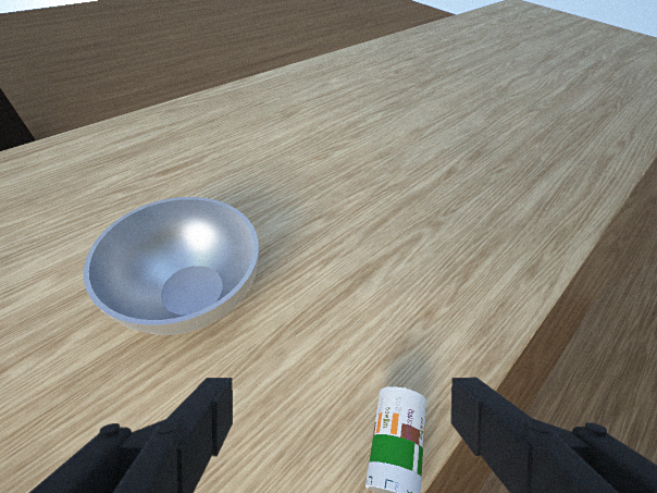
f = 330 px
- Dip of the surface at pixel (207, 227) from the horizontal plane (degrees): 60
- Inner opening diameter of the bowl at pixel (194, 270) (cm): 12.1
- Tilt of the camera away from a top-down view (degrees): 41
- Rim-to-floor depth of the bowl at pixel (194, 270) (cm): 5.4
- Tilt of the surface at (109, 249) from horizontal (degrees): 80
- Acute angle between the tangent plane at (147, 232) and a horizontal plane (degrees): 68
